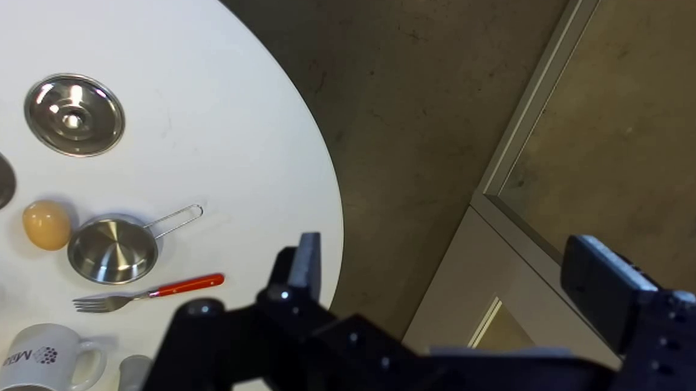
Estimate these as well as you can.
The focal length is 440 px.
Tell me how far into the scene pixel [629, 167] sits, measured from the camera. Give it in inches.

60.8in.

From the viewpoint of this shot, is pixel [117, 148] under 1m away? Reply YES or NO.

YES.

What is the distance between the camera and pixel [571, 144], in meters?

1.441m.

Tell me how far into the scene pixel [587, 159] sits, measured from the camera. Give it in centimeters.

148.4cm.

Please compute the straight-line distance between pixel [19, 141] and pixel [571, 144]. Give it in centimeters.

145.0cm.

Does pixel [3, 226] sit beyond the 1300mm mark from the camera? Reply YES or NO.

NO.

